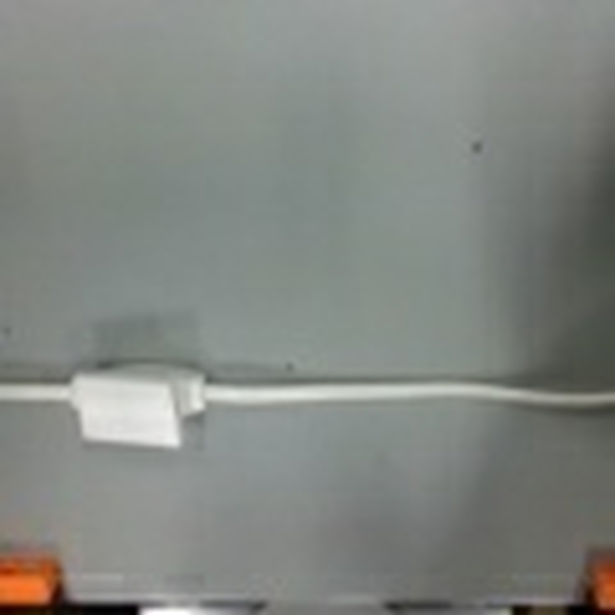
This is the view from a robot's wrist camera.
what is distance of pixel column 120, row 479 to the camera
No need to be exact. Somewhere near 37 centimetres.
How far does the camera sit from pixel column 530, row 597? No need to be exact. Roughly 39 centimetres from the viewpoint.
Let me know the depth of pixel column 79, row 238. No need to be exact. Maybe 33 centimetres.
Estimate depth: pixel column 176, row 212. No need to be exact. It's about 32 centimetres away.
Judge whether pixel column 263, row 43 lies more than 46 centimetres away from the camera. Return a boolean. False
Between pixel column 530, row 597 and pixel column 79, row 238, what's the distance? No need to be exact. approx 27 centimetres
